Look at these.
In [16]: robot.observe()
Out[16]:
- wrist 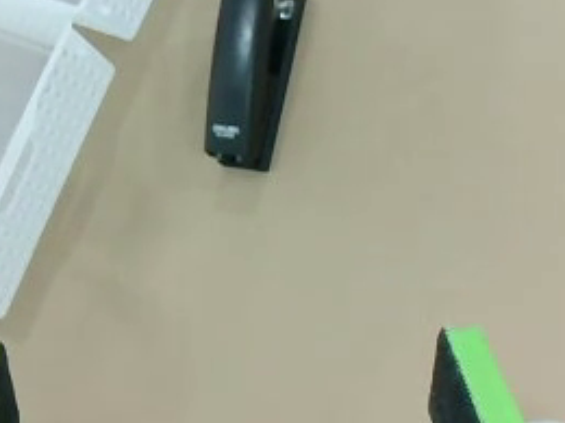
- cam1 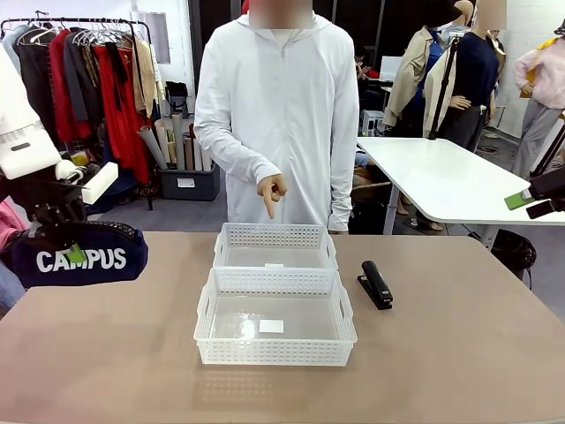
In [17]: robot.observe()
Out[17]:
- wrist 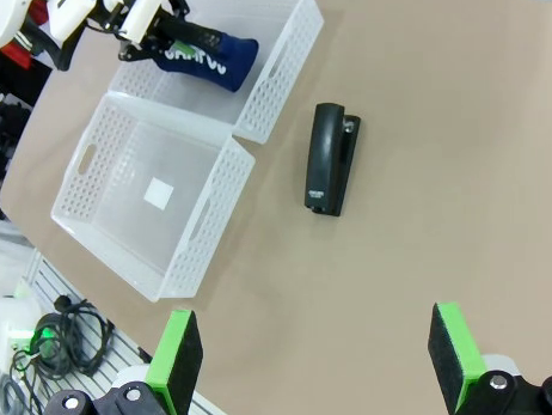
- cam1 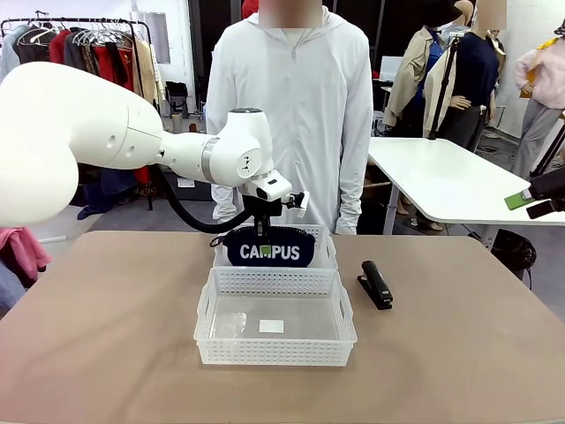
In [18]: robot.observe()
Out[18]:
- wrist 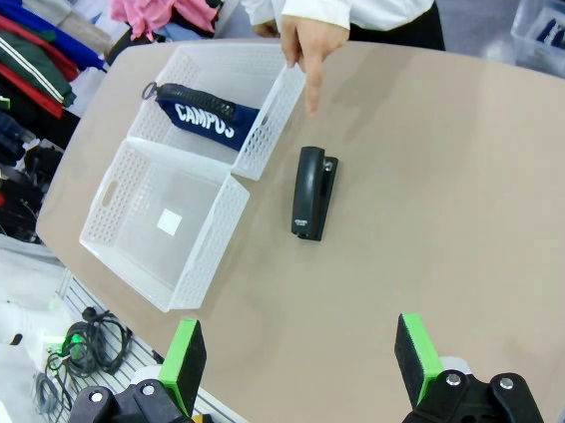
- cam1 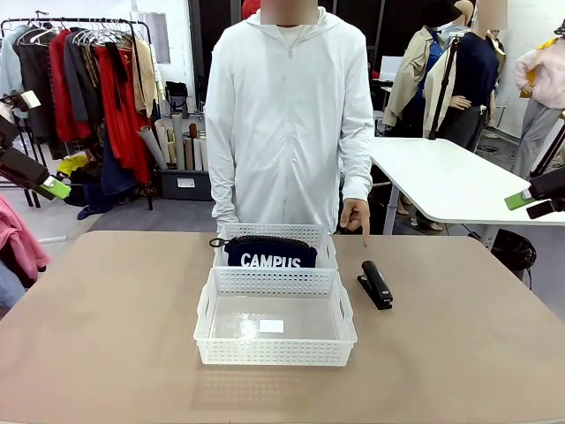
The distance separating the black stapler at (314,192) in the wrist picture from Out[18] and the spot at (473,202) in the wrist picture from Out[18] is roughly 19.8 cm.
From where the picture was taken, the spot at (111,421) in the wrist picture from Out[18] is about 8.1 cm away.
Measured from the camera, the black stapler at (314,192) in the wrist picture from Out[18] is 44.8 cm away.
